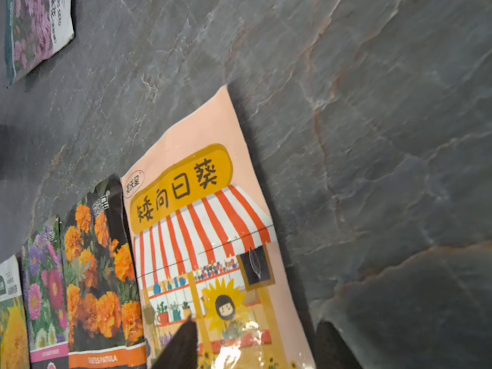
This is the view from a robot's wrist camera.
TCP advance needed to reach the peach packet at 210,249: 48 mm
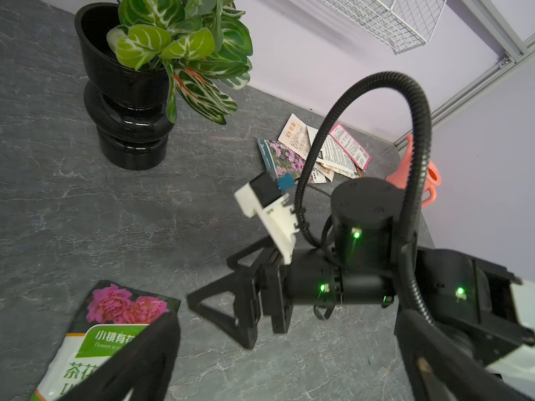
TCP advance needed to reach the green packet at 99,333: 102 mm
